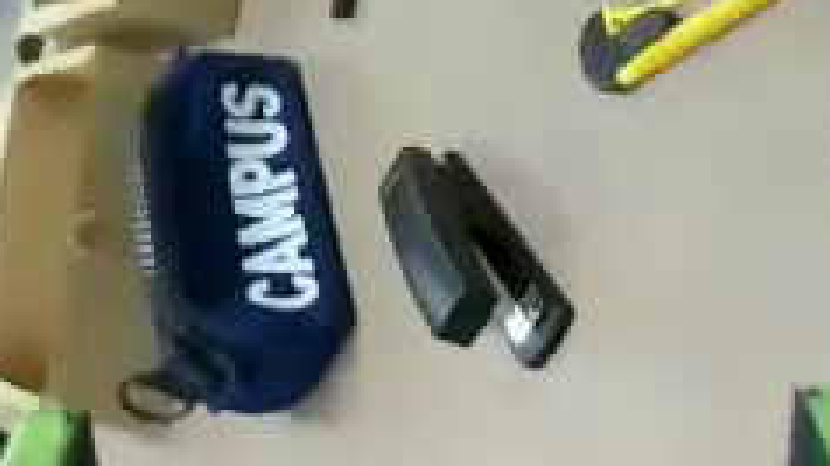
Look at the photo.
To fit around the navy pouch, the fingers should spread 10.5 cm.
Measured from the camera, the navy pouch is 65.9 cm away.
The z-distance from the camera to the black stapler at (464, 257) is 50.9 cm.
